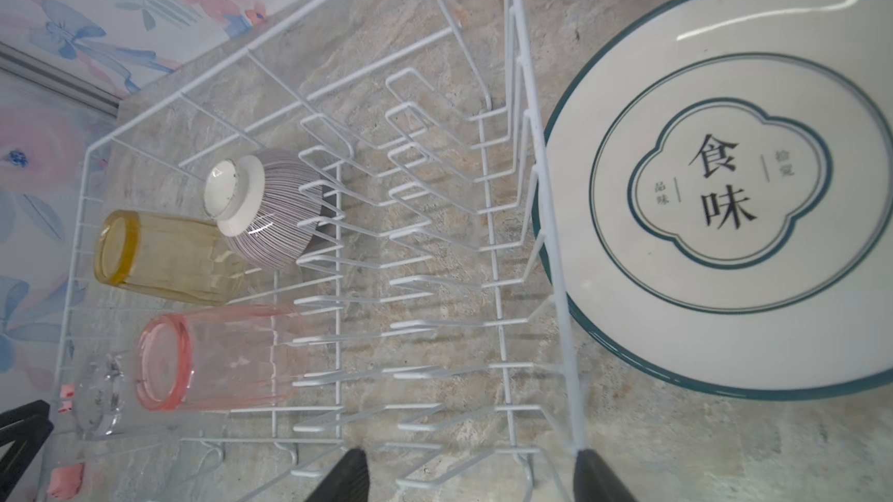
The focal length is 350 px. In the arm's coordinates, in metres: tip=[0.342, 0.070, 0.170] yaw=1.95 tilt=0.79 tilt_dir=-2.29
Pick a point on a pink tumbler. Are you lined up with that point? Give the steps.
Pink tumbler: pixel (219, 359)
Going straight down, the gripper lands at: (564, 397)
Gap right in the image ≈ -0.233 m
Gap up in the image ≈ 0.025 m
Image right, in the arm's axes = (cos(yaw), sin(yaw)) = (cos(1.95), sin(1.95)) = (-0.370, 0.929)
Image up, in the arm's axes = (-sin(yaw), cos(yaw)) = (-0.929, -0.370)
Move = gap right · image right + gap up · image up = -0.233 · (-0.370, 0.929) + 0.025 · (-0.929, -0.370) = (0.063, -0.226) m
Goal = tip + move = (0.342, 0.070) + (0.063, -0.226) = (0.405, -0.156) m
Length of the move = √(0.063² + (-0.226)²) = 0.235 m
Lined up (within 0.02 m)? 0.235 ≥ 0.02, so no
